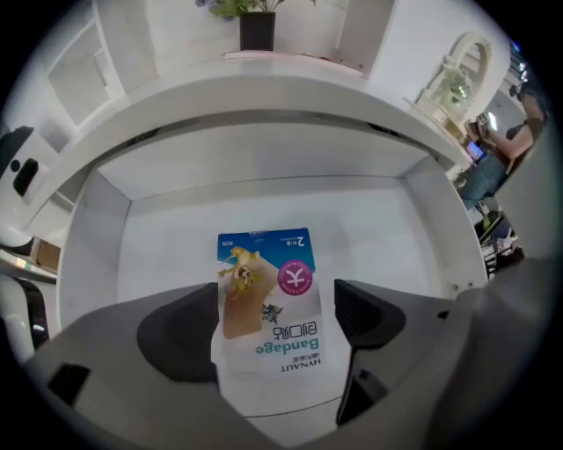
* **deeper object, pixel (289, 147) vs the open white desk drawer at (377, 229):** The open white desk drawer at (377, 229).
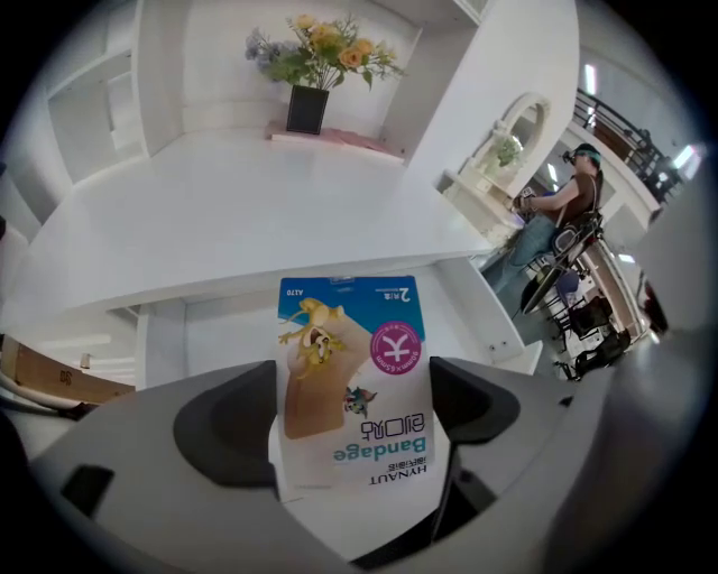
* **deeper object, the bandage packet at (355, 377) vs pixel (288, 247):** Pixel (288, 247).
